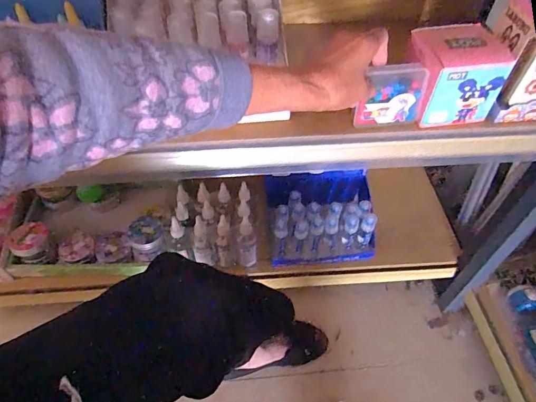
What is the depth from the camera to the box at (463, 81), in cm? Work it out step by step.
Edge pixels: (418, 59), (516, 60)
Physical span across the view ≈ 12.5 cm
Span in the image = sqrt((516 - 418)^2 + (60 - 59)^2) = 98 px
Focal length ≈ 400 px
Depth = focal length * physical span / span in the image = 400 * 12.5 / 98 = 51.0 cm
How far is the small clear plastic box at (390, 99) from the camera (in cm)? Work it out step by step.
Edge pixels: (355, 107), (420, 107)
Physical span across the view ≈ 8.2 cm
Span in the image = 420 - 355 = 65 px
Depth = focal length * physical span / span in the image = 400 * 8.2 / 65 = 50.5 cm
